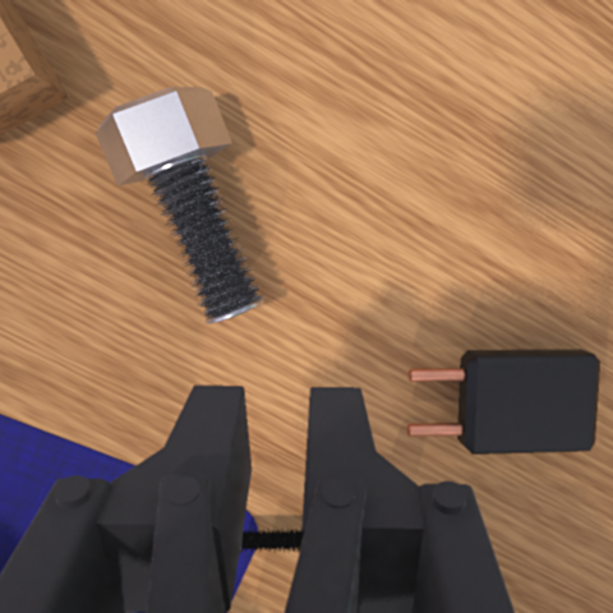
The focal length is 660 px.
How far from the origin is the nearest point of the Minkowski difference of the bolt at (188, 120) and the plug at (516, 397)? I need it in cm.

5.5

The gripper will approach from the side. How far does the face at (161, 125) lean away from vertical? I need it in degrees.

90

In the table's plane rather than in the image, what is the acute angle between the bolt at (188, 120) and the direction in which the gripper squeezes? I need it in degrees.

68

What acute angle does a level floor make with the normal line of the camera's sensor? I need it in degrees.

82

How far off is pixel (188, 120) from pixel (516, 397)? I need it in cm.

13.5

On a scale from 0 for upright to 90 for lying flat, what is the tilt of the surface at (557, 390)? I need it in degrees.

90

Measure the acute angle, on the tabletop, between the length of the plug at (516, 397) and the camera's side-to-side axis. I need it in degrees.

0

